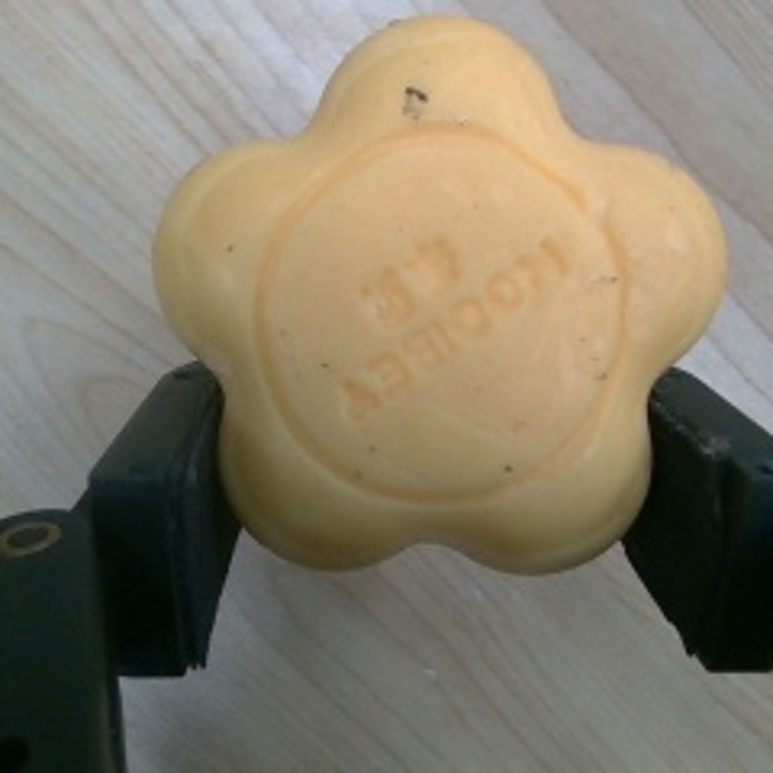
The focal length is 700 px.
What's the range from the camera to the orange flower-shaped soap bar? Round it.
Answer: approx. 3 inches
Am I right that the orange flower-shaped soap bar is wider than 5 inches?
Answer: no
